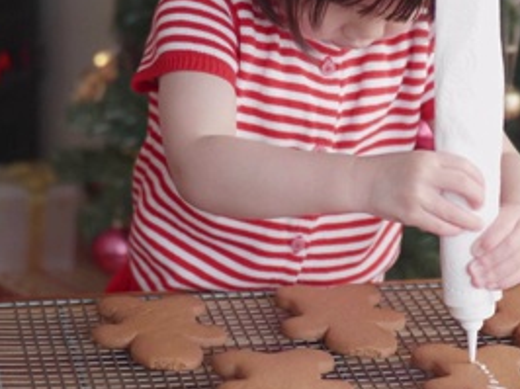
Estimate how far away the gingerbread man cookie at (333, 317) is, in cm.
133.3
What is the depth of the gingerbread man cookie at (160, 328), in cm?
128.7
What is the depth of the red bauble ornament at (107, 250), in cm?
268.9
